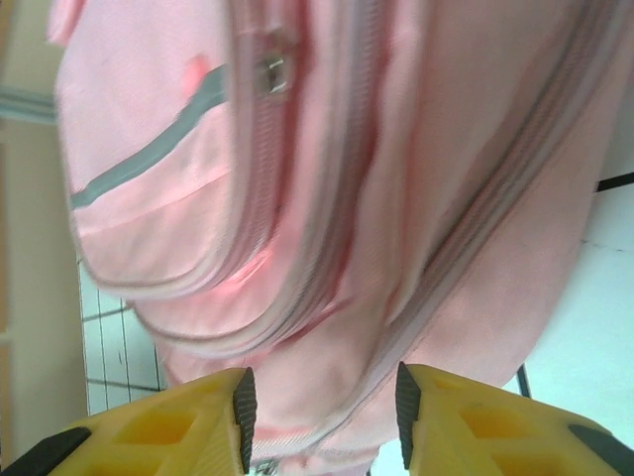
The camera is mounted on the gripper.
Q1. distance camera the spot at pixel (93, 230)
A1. ~22.4 centimeters

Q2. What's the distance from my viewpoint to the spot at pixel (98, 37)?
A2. ~19.1 centimeters

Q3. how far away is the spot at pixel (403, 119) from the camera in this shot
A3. ~9.4 centimeters

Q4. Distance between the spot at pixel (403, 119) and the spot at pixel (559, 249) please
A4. ~9.2 centimeters

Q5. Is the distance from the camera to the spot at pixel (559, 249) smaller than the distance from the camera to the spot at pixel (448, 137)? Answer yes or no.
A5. No

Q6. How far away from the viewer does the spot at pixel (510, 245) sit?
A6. ~13.9 centimeters

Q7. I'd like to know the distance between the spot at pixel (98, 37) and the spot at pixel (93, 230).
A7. ~10.2 centimeters

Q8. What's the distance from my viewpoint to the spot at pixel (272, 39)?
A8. ~9.8 centimeters

